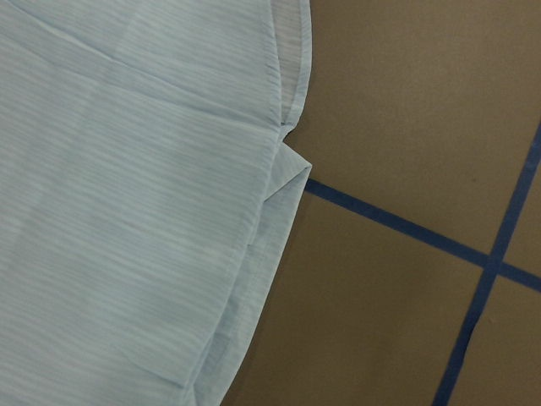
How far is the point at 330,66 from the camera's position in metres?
0.289

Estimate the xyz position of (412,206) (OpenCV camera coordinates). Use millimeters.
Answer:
(101, 4, 278)

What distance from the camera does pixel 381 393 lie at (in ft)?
0.869

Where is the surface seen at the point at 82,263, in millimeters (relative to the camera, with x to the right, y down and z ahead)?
(-131, 43, 270)

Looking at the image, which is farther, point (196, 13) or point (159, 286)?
point (196, 13)

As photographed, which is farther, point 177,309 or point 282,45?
point 282,45

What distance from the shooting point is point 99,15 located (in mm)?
294

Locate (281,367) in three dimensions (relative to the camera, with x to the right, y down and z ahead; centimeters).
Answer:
(0.7, 11.3, 26.7)

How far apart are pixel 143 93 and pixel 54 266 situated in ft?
0.449

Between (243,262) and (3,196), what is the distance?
0.574 feet

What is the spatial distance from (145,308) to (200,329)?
4.1 cm

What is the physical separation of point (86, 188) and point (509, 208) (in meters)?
0.300

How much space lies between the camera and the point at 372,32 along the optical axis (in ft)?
0.956

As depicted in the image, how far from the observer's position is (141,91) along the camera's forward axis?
0.287 meters

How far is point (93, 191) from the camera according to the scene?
274mm

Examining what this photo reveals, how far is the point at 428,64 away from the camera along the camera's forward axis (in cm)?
28.8

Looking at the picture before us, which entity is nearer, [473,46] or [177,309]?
[177,309]

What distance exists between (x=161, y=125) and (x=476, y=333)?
26.6 cm

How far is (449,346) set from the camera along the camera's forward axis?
268 millimetres

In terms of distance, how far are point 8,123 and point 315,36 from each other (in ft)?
0.771

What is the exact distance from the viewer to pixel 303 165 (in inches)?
10.93
